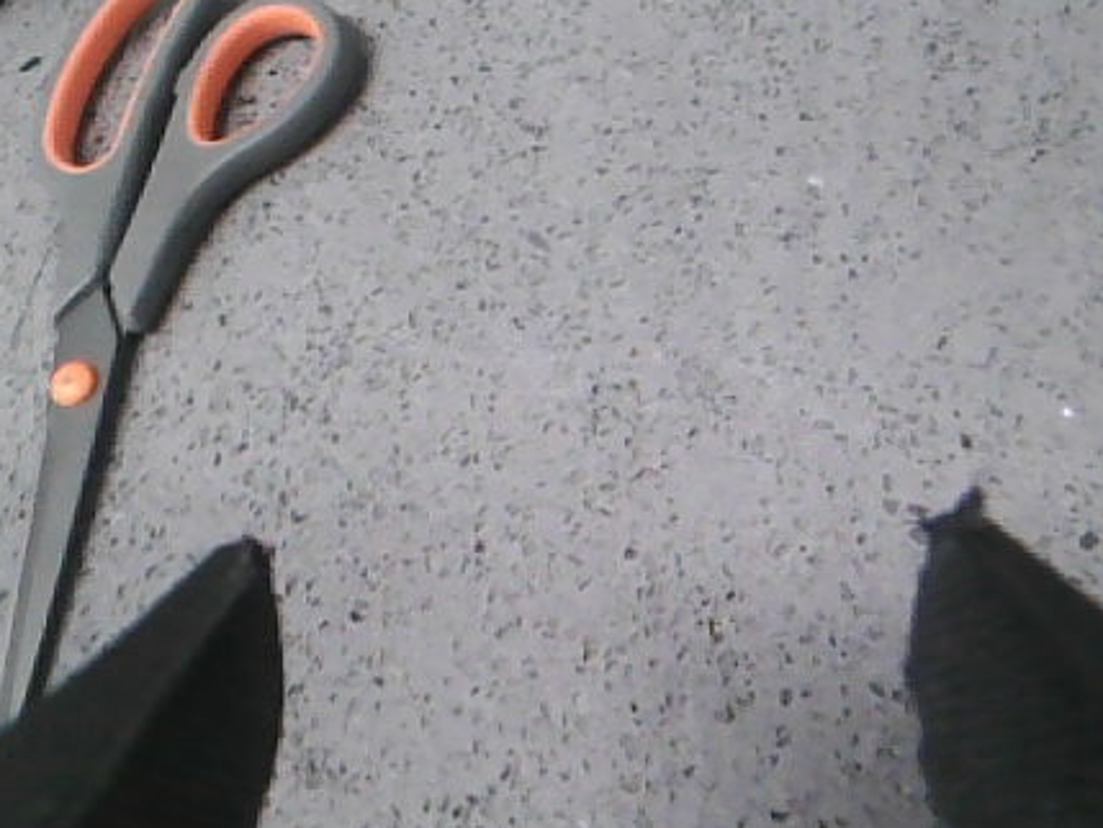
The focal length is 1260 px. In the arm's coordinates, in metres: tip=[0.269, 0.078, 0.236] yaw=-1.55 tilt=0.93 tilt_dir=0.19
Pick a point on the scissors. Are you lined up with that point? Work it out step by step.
Scissors: pixel (142, 204)
Spot straight below the gripper: (773, 818)
Error right in the image ≈ -0.131 m
Error up in the image ≈ 0.140 m
Image right, in the arm's axes = (cos(yaw), sin(yaw)) = (cos(-1.55), sin(-1.55)) = (0.021, -1.000)
Image up, in the arm's axes = (-sin(yaw), cos(yaw)) = (1.000, 0.021)
Move = error right × image right + error up × image up = -0.131 × (0.021, -1.000) + 0.140 × (1.000, 0.021) = (0.137, 0.134) m
Target = tip + move = (0.269, 0.078) + (0.137, 0.134) = (0.406, 0.212) m
Distance to move = √(0.137² + 0.134²) = 0.192 m
Lined up (within 0.02 m)? 0.192 ≥ 0.02, so no
